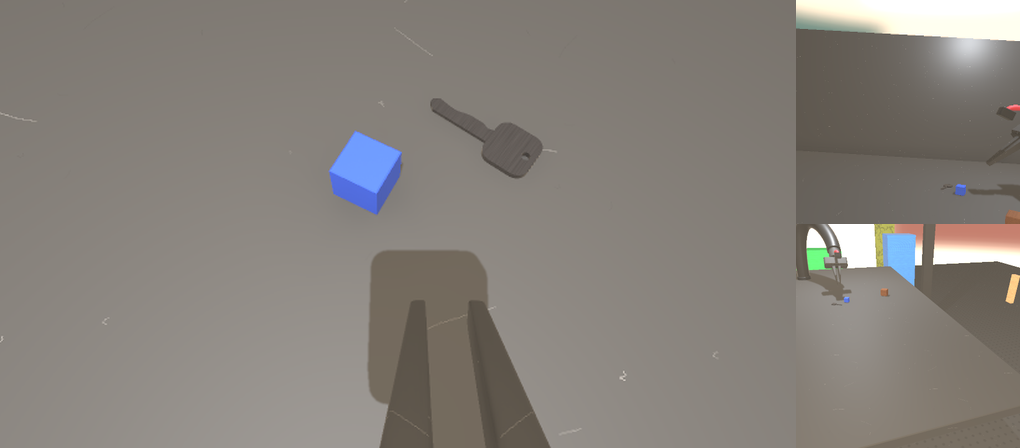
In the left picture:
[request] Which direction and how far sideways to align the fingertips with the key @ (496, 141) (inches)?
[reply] right: 1.2
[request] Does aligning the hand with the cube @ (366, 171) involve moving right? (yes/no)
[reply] no
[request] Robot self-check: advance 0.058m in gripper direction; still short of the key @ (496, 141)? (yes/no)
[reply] yes
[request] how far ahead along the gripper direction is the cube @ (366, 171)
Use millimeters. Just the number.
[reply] 86
